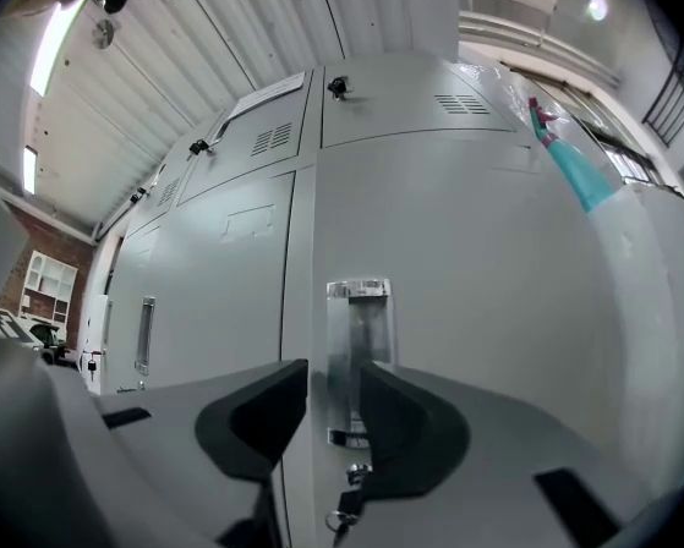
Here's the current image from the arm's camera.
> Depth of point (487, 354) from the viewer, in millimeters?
roughly 100 mm
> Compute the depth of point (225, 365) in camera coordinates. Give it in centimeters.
roughly 13.8 cm
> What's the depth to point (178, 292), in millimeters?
roughly 182 mm
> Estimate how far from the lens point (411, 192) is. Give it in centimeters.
roughly 15.0 cm
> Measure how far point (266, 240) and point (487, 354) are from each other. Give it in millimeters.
roughly 203 mm
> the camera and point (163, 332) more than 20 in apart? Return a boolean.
false
